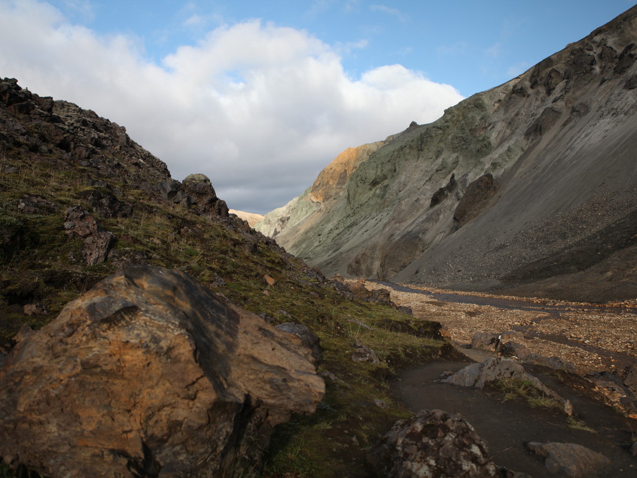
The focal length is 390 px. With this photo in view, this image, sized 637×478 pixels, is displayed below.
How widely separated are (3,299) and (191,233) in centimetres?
762

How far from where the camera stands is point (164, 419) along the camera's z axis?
3434 millimetres

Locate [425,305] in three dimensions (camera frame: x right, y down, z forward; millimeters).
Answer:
(8011, 4964, 29039)

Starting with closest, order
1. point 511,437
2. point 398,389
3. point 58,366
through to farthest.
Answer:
point 58,366 < point 511,437 < point 398,389

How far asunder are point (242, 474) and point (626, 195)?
4069cm

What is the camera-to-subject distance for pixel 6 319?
5544 millimetres

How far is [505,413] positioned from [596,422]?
1.50m

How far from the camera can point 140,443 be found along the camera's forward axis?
3.32 meters

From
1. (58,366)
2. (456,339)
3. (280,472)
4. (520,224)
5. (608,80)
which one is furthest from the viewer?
(608,80)

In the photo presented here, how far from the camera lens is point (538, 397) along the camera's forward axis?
25.4 feet

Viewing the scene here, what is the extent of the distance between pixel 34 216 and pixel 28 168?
183 inches

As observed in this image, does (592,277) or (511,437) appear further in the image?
(592,277)

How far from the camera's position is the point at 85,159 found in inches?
665

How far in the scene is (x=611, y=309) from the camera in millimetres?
21798

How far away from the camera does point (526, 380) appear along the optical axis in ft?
27.0

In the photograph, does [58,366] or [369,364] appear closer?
[58,366]

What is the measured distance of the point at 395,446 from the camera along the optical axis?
4.58m

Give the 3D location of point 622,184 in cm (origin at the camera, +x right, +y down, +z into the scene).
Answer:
(2708, -481, 3484)

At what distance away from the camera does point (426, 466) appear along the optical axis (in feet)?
13.9

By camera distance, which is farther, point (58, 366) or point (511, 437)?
point (511, 437)

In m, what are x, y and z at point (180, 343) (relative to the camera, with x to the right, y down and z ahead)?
(-1.24, 0.94, 3.49)

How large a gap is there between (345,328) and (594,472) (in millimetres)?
7067

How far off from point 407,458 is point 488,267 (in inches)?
1547
